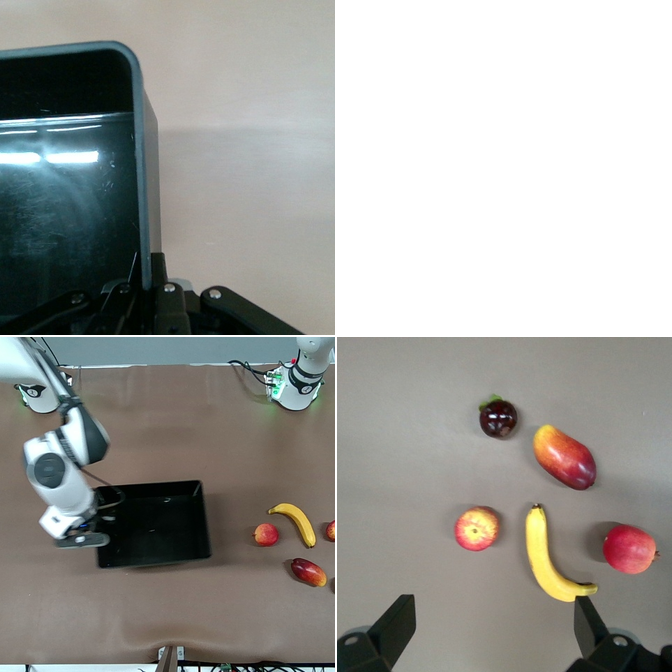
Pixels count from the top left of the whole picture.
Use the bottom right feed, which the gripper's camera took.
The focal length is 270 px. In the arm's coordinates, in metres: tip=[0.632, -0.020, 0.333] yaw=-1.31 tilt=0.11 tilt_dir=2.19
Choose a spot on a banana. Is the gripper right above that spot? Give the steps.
Banana: pixel (544, 557)
Spot straight below the gripper: (524, 520)
Offset right in the image ≈ 0.033 m
Offset up in the image ≈ -0.061 m
Image right, in the arm's axes = (cos(yaw), sin(yaw)) = (cos(-1.31), sin(-1.31)) = (0.258, -0.966)
Image up, in the arm's axes = (-sin(yaw), cos(yaw)) = (0.966, 0.258)
Move = offset right × image right + offset up × image up = 0.033 × (0.258, -0.966) + (-0.061) × (0.966, 0.258) = (-0.050, -0.048) m
Goal = tip + move = (0.632, -0.020) + (-0.050, -0.048) = (0.582, -0.068) m
Distance to move = √((-0.050)² + (-0.048)²) = 0.069 m
Lined up (within 0.02 m)? 0.069 ≥ 0.02, so no
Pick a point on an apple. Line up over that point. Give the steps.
Apple: pixel (477, 527)
Spot straight below the gripper: (524, 520)
Offset right in the image ≈ -0.073 m
Offset up in the image ≈ -0.003 m
Image right, in the arm's axes = (cos(yaw), sin(yaw)) = (cos(-1.31), sin(-1.31)) = (0.258, -0.966)
Image up, in the arm's axes = (-sin(yaw), cos(yaw)) = (0.966, 0.258)
Move = offset right × image right + offset up × image up = -0.073 × (0.258, -0.966) + (-0.003) × (0.966, 0.258) = (-0.022, 0.070) m
Goal = tip + move = (0.632, -0.020) + (-0.022, 0.070) = (0.610, 0.050) m
Distance to move = √((-0.022)² + 0.070²) = 0.073 m
Already lined up (within 0.02 m)? 0.073 ≥ 0.02, so no
